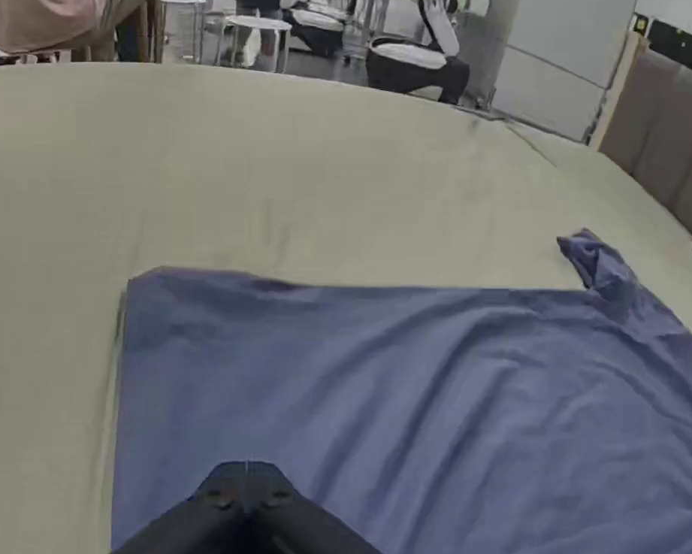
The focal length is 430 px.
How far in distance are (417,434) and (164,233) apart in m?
0.255

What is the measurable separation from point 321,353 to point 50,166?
1.173ft

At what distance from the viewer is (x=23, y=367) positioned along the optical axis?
0.668 ft

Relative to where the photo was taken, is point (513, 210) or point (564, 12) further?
point (564, 12)

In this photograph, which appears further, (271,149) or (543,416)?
(271,149)

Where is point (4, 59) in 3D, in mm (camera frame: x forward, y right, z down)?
(819, -903, -632)

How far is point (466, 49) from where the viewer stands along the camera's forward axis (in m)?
3.258

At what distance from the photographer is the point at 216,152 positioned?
47.7 cm

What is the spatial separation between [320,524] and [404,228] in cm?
38.8

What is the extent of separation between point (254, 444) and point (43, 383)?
13.1 centimetres

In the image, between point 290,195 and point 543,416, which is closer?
point 543,416

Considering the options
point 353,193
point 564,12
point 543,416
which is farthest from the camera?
point 564,12

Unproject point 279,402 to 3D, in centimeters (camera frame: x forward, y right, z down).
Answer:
(24.1, -3.7, 7.3)

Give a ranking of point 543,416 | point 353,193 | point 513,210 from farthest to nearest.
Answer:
point 513,210, point 353,193, point 543,416

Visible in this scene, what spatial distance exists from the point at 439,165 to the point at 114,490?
58.6cm

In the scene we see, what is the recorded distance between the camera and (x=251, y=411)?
9.14 inches

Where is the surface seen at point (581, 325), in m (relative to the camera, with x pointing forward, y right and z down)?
(0.402, 0.243, 0.047)

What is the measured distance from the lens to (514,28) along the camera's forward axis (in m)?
2.646

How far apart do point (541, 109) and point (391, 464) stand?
11.374 ft

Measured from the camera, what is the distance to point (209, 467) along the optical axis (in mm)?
200

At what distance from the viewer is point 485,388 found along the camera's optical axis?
29.9cm

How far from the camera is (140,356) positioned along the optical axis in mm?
236

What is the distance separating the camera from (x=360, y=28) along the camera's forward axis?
356.7 cm
